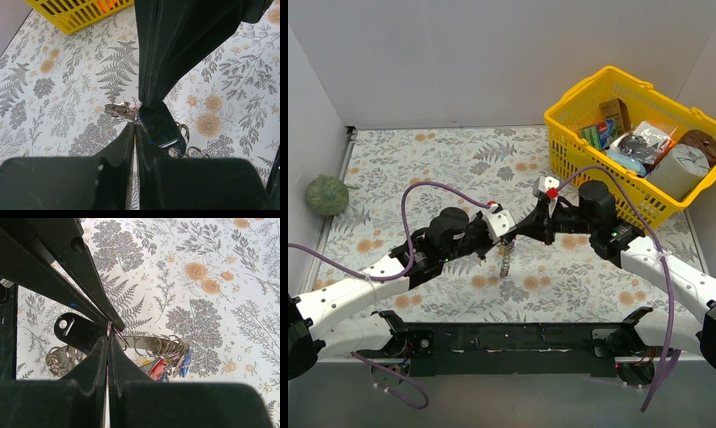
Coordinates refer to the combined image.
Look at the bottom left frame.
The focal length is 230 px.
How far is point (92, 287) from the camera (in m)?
0.15
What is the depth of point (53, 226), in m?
0.11
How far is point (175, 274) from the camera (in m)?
0.42
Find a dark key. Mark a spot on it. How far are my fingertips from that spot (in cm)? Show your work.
Where the fingertips would meet: at (108, 341), depth ≈ 14.9 cm
Dark key: at (72, 330), depth ≈ 16.1 cm
Ahead = object depth - fingertip depth = 16.1 - 14.9 = 1.2 cm
Right of the fingertips ≈ -2.5 cm
Down from the fingertips ≈ -0.6 cm
Total distance = √(ahead² + right² + down²) = √(1.2² + (-2.5)² + (-0.6)²) = 2.8 cm
